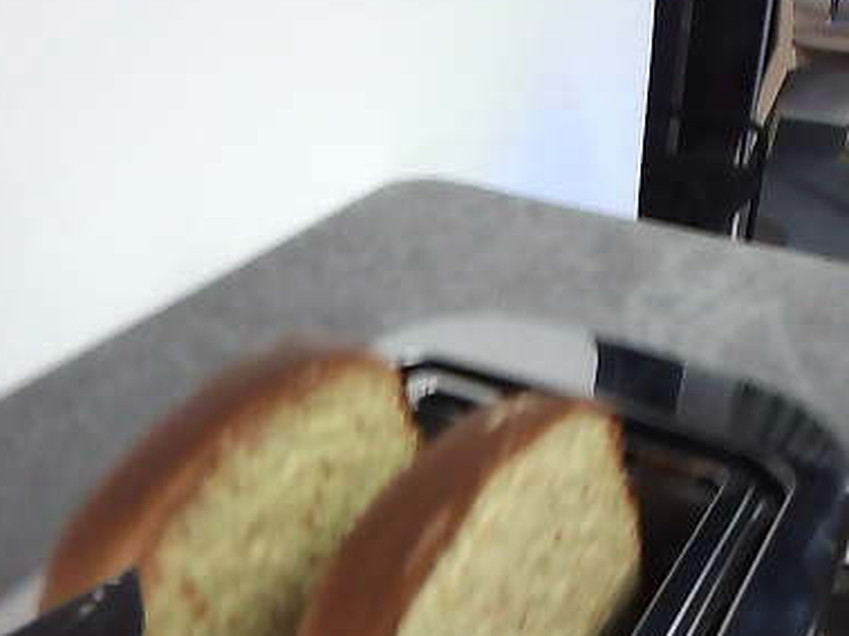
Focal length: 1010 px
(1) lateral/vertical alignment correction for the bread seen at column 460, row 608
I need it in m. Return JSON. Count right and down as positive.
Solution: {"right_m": -0.005, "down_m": 0.027}
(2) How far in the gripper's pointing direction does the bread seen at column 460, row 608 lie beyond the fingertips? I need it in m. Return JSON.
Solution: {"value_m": 0.042}
